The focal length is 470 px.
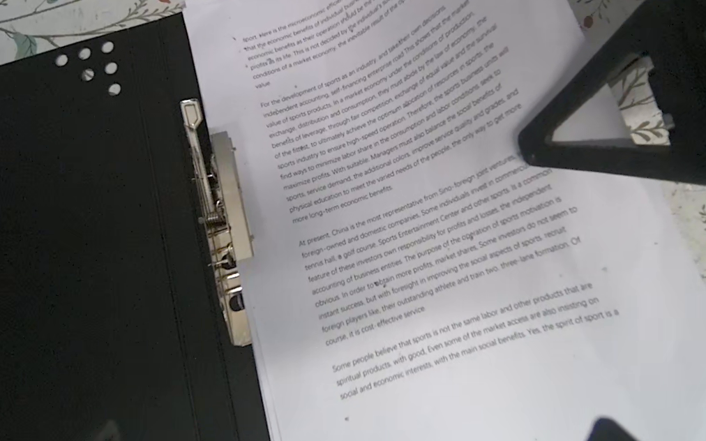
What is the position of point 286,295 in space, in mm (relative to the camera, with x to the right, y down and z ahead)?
(-36, 37, 258)

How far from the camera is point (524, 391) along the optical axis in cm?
24.7

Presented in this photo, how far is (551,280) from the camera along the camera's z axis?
0.255 meters

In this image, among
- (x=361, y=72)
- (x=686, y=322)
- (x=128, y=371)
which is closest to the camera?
(x=686, y=322)

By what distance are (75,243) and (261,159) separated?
0.378ft

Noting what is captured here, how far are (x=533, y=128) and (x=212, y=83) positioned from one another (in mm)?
185

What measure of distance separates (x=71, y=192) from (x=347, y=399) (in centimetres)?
19.4

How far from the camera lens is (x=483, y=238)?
0.859ft

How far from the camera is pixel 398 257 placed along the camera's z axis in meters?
0.261

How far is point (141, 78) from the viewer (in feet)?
0.957

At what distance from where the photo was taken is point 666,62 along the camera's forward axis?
165 mm

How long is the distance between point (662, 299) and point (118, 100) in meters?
0.324

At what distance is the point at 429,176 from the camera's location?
0.270 meters

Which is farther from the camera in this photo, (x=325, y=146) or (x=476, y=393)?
(x=325, y=146)

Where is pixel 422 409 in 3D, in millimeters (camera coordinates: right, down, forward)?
(35, 88, 247)

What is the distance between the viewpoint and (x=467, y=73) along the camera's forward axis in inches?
10.21

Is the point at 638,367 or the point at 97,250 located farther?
the point at 97,250

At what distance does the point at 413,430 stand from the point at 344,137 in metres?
0.151

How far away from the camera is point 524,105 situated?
24.2 centimetres

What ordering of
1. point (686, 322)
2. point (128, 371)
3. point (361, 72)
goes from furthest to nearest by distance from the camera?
point (361, 72)
point (128, 371)
point (686, 322)

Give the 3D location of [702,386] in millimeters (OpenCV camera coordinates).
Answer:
(168, 73, 234)

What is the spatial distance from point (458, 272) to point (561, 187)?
0.070m

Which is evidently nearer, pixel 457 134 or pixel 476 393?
pixel 476 393
